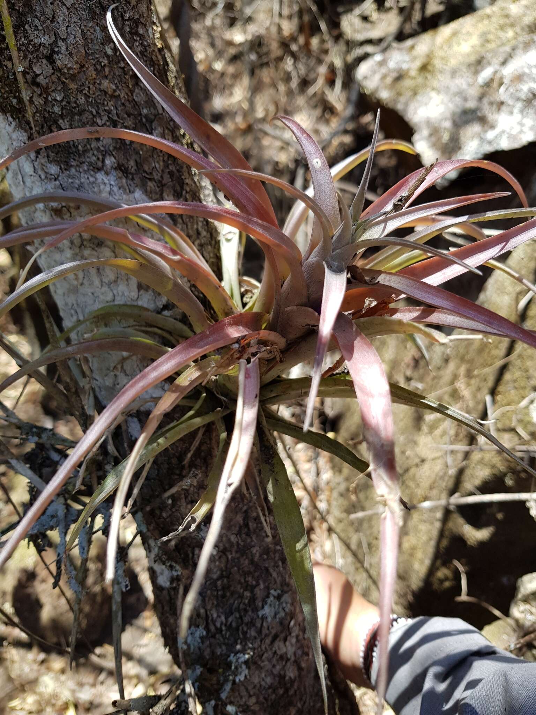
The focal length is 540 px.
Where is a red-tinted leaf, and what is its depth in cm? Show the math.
Position in the image: (228, 475)
Edge pixels: (183, 641), (258, 362)
Apparent size = √((258 − 183)² + (641 − 362)²) = 289 px
Real size ≈ 21.5 cm
Depth = focal length × real size ÷ apparent size = 540 × 21.5 ÷ 289 = 40.2 cm
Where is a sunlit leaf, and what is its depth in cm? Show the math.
Position in the image: (379, 463)
Edge pixels: (347, 317), (384, 694)
Apparent size = √((384 − 347)² + (694 − 317)²) = 379 px
Real size ≈ 25.9 cm
Depth = focal length × real size ÷ apparent size = 540 × 25.9 ÷ 379 = 36.9 cm
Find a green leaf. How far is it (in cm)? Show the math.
Position in the image: (144, 458)
Edge pixels: (66, 547), (227, 410)
Apparent size = √((227 − 66)² + (547 − 410)²) = 211 px
Real size ≈ 19.5 cm
Depth = focal length × real size ÷ apparent size = 540 × 19.5 ÷ 211 = 49.9 cm
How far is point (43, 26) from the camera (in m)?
0.49
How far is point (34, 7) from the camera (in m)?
0.49
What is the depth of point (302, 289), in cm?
48.9
